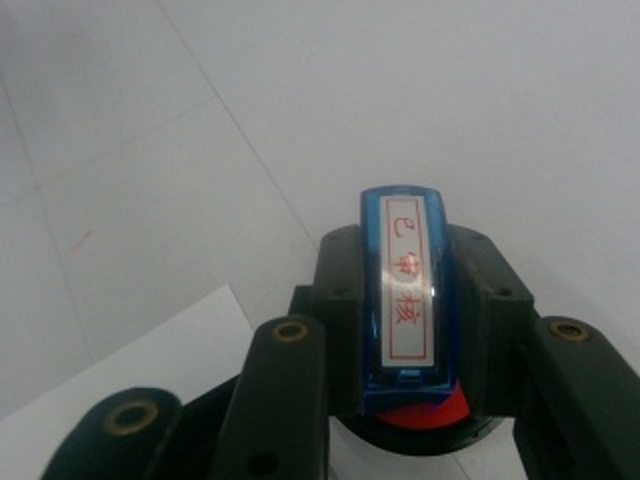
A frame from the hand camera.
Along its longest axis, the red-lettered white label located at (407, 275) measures 3.5 cm.
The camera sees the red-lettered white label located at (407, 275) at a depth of 8.7 cm.
